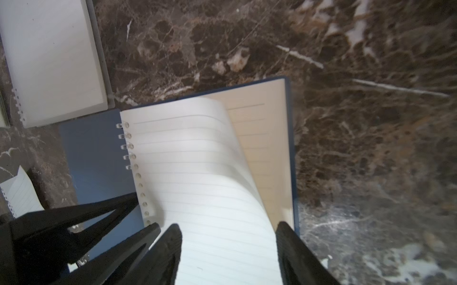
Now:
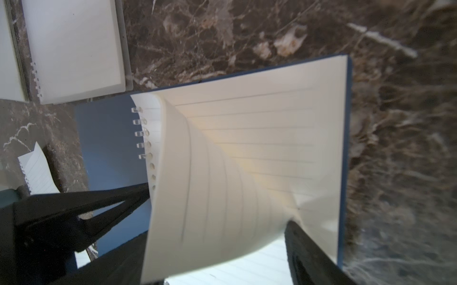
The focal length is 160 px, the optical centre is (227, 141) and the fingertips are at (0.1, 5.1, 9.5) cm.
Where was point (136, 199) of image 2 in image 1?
[124, 209]
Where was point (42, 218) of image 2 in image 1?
[37, 231]
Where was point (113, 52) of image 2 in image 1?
[94, 75]
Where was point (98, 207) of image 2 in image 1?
[88, 218]
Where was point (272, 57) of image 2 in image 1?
[227, 73]
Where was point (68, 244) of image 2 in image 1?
[62, 256]
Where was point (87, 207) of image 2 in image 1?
[78, 219]
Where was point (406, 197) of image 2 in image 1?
[333, 171]
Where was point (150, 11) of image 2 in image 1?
[125, 38]
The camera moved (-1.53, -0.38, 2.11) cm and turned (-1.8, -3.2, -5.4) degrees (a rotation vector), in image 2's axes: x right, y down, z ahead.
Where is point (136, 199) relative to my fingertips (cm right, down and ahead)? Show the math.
Match in image 1: (124, 209)
Lens distortion: small, but non-square pixels can throw off triangulation
Depth ≈ 15.0 cm
Right of the camera ≈ -8.5 cm
Down from the camera ≈ 5.1 cm
From the fingertips = (right, down, depth) − fingertips = (-8.5, 5.1, 15.0) − (0.1, 5.1, 9.5) = (-8.6, 0.0, 5.5) cm
Would the fingertips close on that exact spot? no
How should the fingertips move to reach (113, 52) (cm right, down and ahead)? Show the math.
Match in image 1: (94, 75)
Lens distortion: small
With the camera's turn undone = (94, 75) rotated by (1.8, 3.2, 5.4) degrees = (113, 60)
Disparity in y = 60 − 52 = 8 px, too small to triangulate
Depth ≈ 15.1 cm
Right of the camera ≈ -10.7 cm
Down from the camera ≈ -7.8 cm
From the fingertips = (right, down, depth) − fingertips = (-10.7, -7.8, 15.1) − (0.1, 5.1, 9.5) = (-10.8, -12.9, 5.6) cm
Would the fingertips close on that exact spot? no
